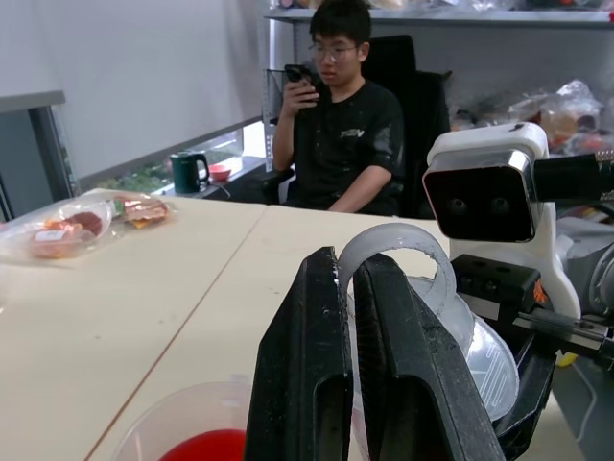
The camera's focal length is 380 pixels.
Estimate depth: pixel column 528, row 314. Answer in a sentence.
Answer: That's 5.9 inches.
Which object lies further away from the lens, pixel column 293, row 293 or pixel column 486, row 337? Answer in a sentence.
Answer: I'd go with pixel column 486, row 337.
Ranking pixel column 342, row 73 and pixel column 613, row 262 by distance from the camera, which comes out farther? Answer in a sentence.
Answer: It's pixel column 342, row 73.
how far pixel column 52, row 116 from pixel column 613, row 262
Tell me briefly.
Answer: Roughly 42.4 inches.
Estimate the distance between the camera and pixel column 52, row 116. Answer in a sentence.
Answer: It's roughly 35.2 inches from the lens.
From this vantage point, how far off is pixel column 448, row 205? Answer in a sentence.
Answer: The camera is 6.7 inches from pixel column 448, row 205.
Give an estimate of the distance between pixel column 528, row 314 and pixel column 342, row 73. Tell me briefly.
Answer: About 40.8 inches.
